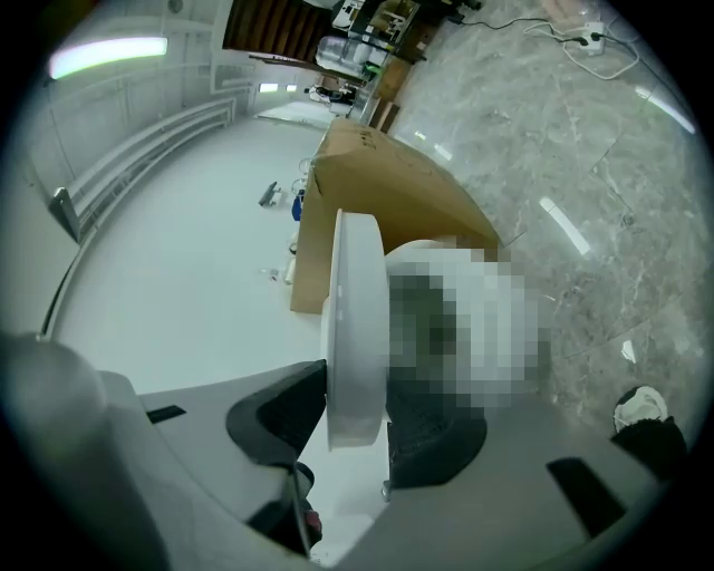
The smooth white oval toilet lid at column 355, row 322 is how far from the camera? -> 4.0 inches
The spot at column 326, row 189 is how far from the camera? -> 12.4 inches
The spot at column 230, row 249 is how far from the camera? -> 36.6 inches
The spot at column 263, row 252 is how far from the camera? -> 39.7 inches
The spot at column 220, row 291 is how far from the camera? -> 31.2 inches
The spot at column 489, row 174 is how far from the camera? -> 20.6 inches
